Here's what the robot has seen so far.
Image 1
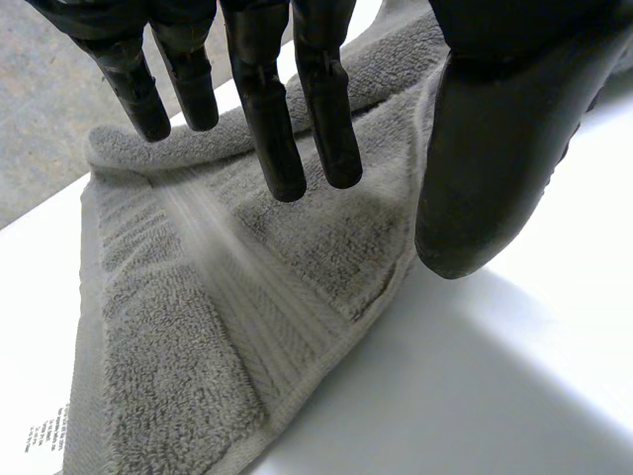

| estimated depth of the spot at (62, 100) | 58.1 cm |
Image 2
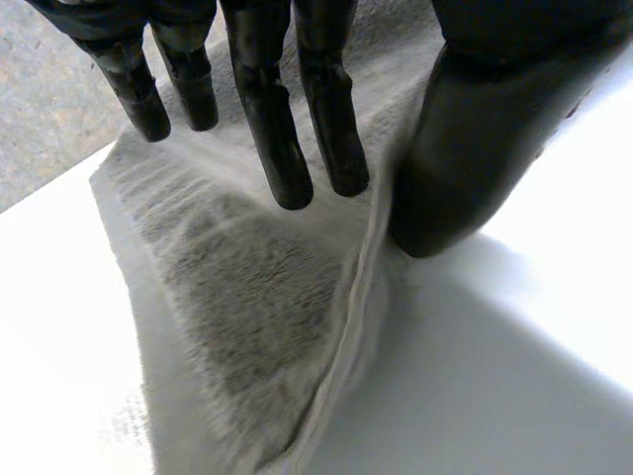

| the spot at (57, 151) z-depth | 58.3 cm |
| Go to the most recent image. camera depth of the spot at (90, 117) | 58.6 cm |
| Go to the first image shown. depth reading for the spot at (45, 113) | 57.8 cm |
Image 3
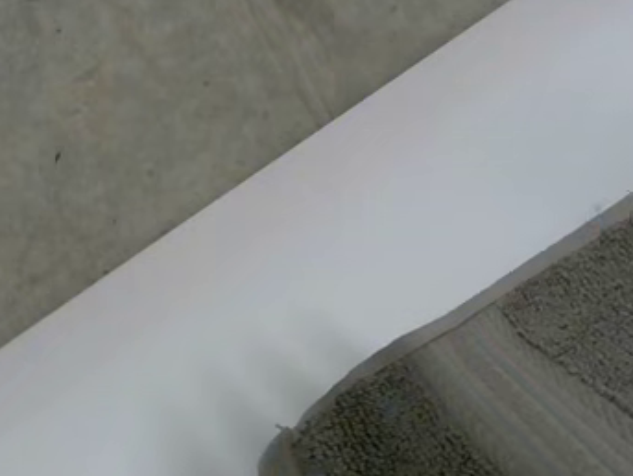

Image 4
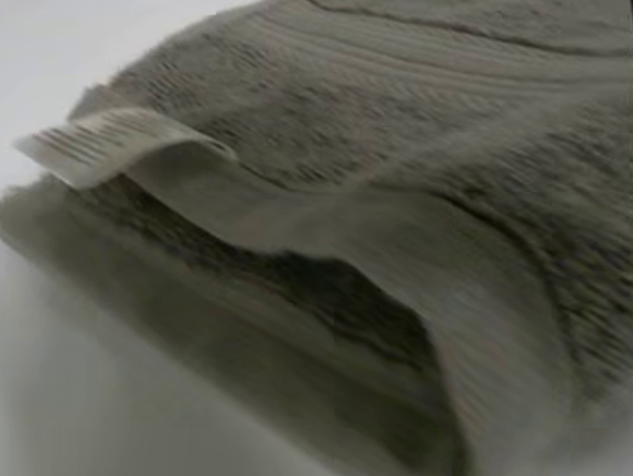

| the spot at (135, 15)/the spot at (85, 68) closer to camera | The spot at (85, 68) |
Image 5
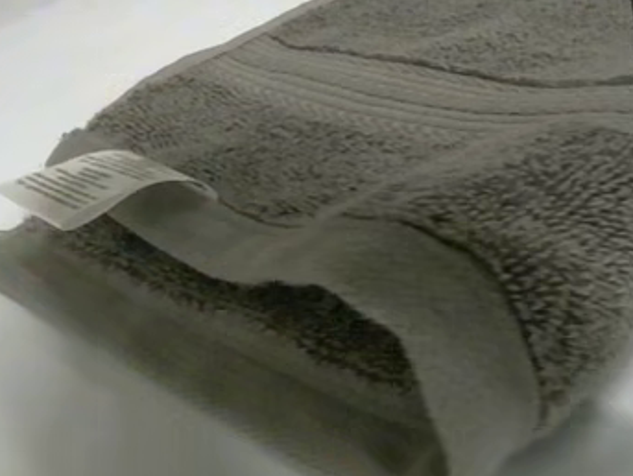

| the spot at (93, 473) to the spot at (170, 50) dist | 25.3 cm |
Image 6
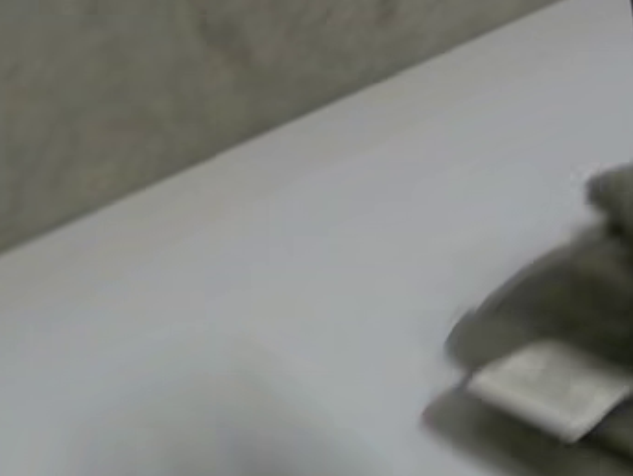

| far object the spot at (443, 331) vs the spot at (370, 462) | The spot at (443, 331) |
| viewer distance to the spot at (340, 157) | 58.3 cm |
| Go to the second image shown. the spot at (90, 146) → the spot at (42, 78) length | 10.6 cm |
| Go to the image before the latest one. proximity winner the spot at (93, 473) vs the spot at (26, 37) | The spot at (93, 473) |
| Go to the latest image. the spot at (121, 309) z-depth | 45.6 cm |
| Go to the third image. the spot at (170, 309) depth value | 46.1 cm |
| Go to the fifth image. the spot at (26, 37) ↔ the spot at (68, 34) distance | 3.4 cm |
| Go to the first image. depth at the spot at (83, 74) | 58.2 cm |
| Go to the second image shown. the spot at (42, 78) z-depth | 54.4 cm |
